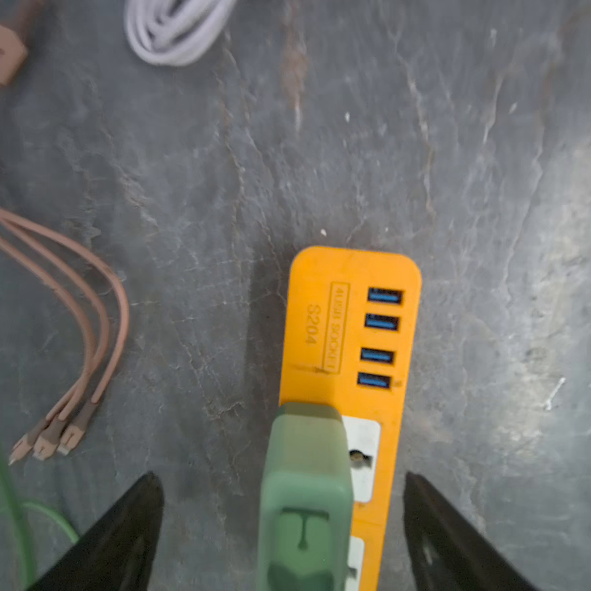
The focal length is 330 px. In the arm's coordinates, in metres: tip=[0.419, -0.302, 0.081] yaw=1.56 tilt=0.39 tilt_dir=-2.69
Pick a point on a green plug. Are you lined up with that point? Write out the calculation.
Green plug: pixel (306, 491)
Where the gripper would land: (281, 491)
Error right in the picture ≈ 0.008 m
Error up in the picture ≈ 0.002 m
Picture right, in the arm's axes = (cos(yaw), sin(yaw)) = (cos(1.56), sin(1.56)) = (0.011, 1.000)
Picture up, in the arm's axes = (-sin(yaw), cos(yaw)) = (-1.000, 0.011)
Move = error right * picture right + error up * picture up = 0.008 * (0.011, 1.000) + 0.002 * (-1.000, 0.011) = (-0.002, 0.008) m
Goal = tip + move = (0.419, -0.302) + (-0.002, 0.008) = (0.417, -0.294) m
Distance to move = sqrt((-0.002)^2 + 0.008^2) = 0.008 m
Lined up (within 0.02 m)? 0.008 < 0.02, so yes
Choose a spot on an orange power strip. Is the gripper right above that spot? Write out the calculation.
Orange power strip: pixel (346, 316)
Where the gripper would land: (281, 491)
Error right in the picture ≈ 0.019 m
Error up in the picture ≈ 0.041 m
Picture right, in the arm's axes = (cos(yaw), sin(yaw)) = (cos(1.56), sin(1.56)) = (0.011, 1.000)
Picture up, in the arm's axes = (-sin(yaw), cos(yaw)) = (-1.000, 0.011)
Move = error right * picture right + error up * picture up = 0.019 * (0.011, 1.000) + 0.041 * (-1.000, 0.011) = (-0.041, 0.019) m
Goal = tip + move = (0.419, -0.302) + (-0.041, 0.019) = (0.378, -0.283) m
Distance to move = sqrt((-0.041)^2 + 0.019^2) = 0.045 m
Lined up (within 0.02 m)? 0.045 >= 0.02, so no
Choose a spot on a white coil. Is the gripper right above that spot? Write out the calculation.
White coil: pixel (173, 31)
Where the gripper would land: (281, 491)
Error right in the picture ≈ -0.058 m
Error up in the picture ≈ 0.153 m
Picture right, in the arm's axes = (cos(yaw), sin(yaw)) = (cos(1.56), sin(1.56)) = (0.011, 1.000)
Picture up, in the arm's axes = (-sin(yaw), cos(yaw)) = (-1.000, 0.011)
Move = error right * picture right + error up * picture up = -0.058 * (0.011, 1.000) + 0.153 * (-1.000, 0.011) = (-0.154, -0.056) m
Goal = tip + move = (0.419, -0.302) + (-0.154, -0.056) = (0.265, -0.358) m
Distance to move = sqrt((-0.154)^2 + (-0.056)^2) = 0.164 m
Lined up (within 0.02 m)? 0.164 >= 0.02, so no
